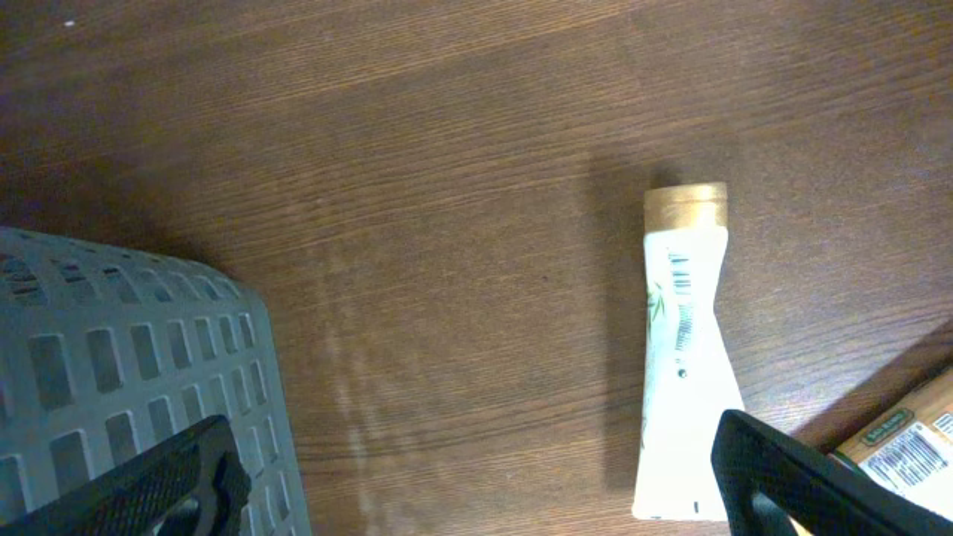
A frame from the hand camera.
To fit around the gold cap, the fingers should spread 2.6 centimetres.
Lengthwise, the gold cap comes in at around 4.7 centimetres.
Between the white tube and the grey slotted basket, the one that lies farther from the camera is the white tube.
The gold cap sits 29.1 centimetres from the camera.
